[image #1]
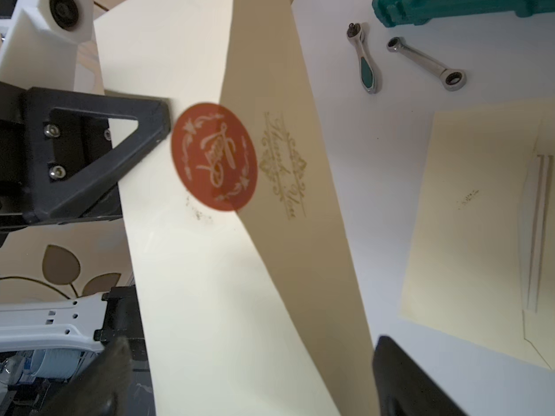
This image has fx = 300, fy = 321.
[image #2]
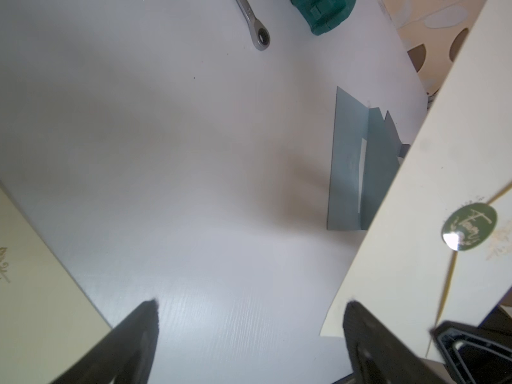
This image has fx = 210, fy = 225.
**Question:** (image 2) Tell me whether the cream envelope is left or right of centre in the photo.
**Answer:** right

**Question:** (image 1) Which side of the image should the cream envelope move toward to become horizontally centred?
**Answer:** left

